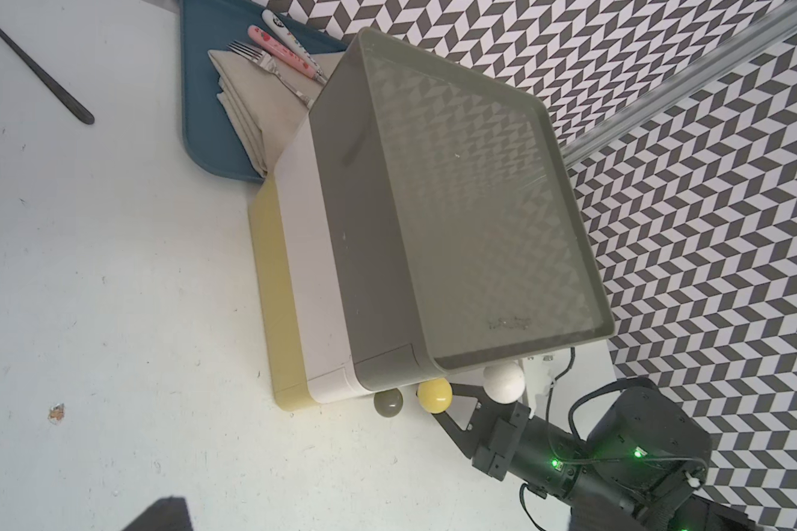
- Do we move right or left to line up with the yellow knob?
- right
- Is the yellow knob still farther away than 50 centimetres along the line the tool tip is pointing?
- no
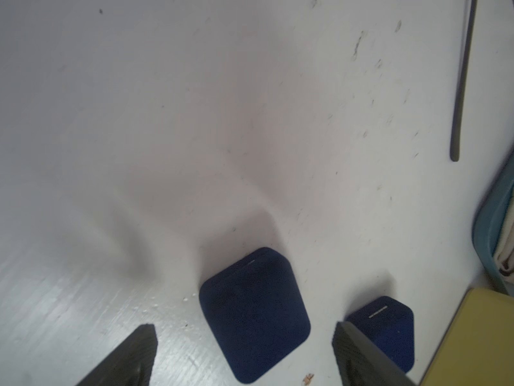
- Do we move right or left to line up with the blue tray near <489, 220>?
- right
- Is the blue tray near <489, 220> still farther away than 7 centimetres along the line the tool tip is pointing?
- yes
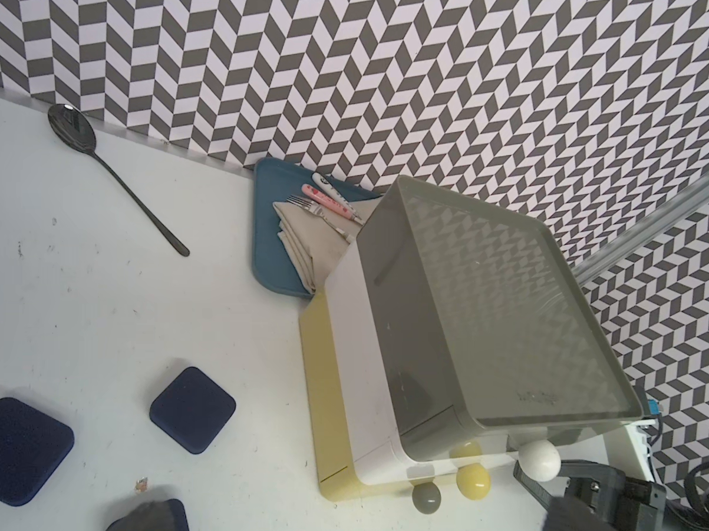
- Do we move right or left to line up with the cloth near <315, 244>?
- left
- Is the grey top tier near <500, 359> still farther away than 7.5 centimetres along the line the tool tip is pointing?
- yes
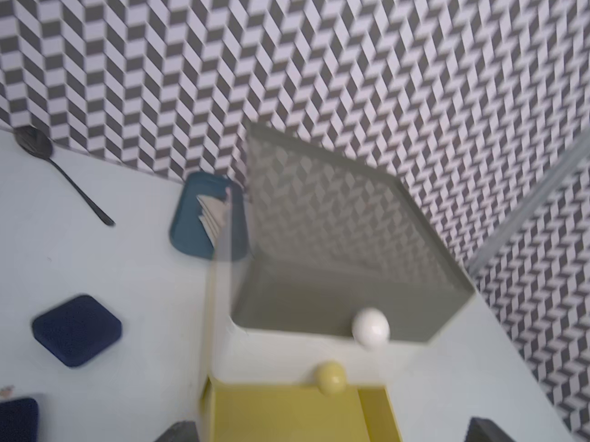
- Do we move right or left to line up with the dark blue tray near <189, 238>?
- left
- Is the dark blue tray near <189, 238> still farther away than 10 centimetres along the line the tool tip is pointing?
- yes
